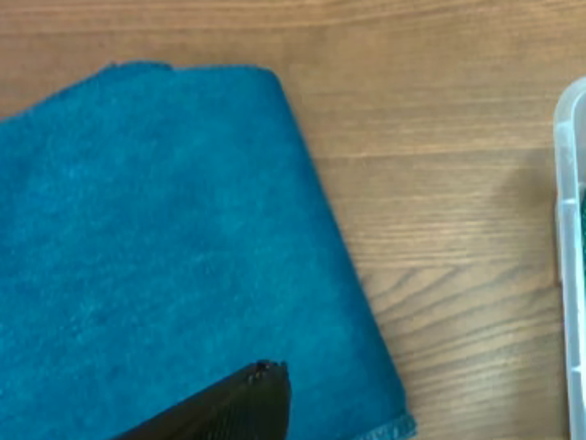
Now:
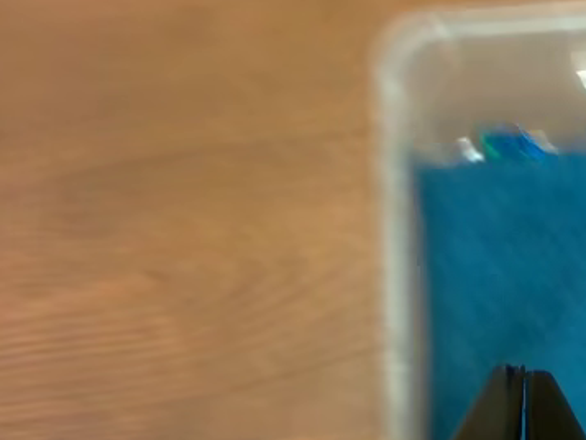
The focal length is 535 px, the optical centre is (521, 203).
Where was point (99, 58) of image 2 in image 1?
hidden
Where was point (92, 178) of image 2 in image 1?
hidden
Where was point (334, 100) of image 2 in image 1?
[441, 125]
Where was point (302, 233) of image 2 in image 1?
[410, 245]
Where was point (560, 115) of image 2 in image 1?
out of view
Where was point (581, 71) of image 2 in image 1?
out of view
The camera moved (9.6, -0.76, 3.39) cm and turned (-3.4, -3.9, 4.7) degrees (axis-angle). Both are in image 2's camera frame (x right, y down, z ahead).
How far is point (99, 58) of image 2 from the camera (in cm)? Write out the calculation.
Same point in image 1: hidden, so can't triangulate
Estimated depth ≈ 39.8 cm
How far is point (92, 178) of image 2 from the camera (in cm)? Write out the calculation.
Same point in image 1: hidden, so can't triangulate
Estimated depth ≈ 37.3 cm
